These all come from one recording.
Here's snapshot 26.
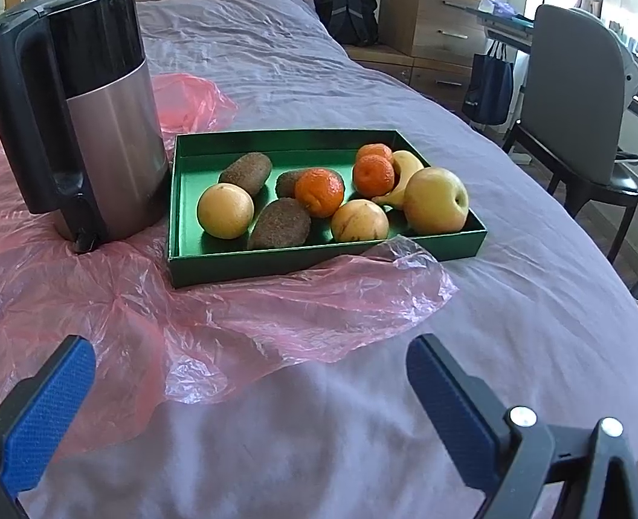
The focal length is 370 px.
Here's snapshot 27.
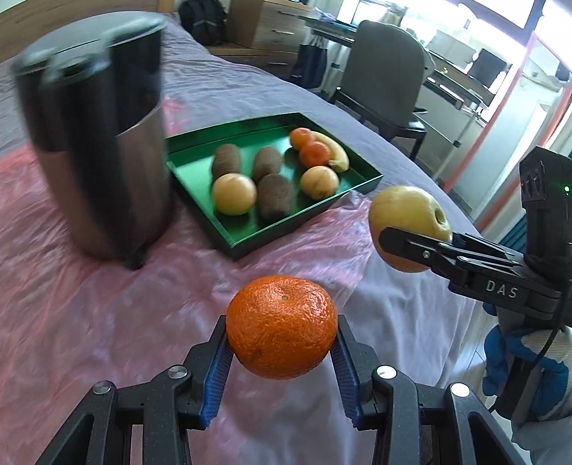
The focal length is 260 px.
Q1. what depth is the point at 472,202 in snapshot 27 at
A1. Roughly 208.8 cm

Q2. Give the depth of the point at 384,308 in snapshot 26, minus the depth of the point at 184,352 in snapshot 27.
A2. 7.9 cm

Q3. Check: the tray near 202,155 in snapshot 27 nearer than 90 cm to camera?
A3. Yes

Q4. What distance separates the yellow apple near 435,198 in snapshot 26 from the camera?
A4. Roughly 33.6 cm

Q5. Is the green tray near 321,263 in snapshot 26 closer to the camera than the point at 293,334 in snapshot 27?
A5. No

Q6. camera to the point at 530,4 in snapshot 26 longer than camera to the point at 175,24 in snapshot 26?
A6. Yes

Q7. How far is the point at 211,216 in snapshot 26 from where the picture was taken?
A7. Roughly 31.1 cm

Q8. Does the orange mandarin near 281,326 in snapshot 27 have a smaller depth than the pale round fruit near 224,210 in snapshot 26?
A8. Yes

